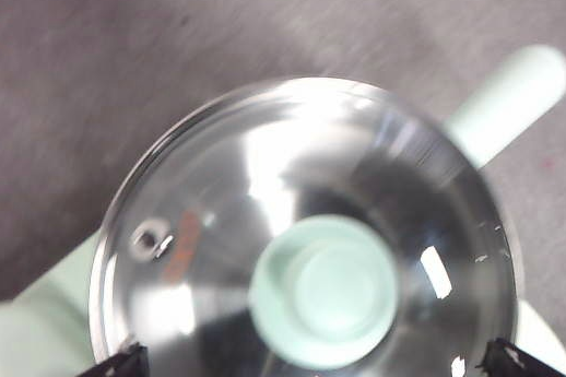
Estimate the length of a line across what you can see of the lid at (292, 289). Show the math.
Physical size ≈ 15.5 cm
Edges: (92, 289), (514, 289)
Size in the image = 514 - 92 = 422 px
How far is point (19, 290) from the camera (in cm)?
30.3
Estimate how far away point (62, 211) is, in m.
0.311
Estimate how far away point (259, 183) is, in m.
0.187
